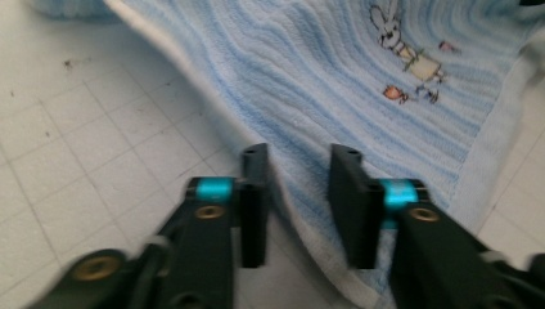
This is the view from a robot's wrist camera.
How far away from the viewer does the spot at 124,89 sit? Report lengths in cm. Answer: 13.5
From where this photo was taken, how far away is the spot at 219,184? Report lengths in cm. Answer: 7.6
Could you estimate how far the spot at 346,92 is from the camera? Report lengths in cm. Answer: 13.1
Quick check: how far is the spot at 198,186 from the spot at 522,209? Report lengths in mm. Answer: 137
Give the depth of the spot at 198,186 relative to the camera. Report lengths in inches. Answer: 3.0
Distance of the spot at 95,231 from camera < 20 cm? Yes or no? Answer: yes
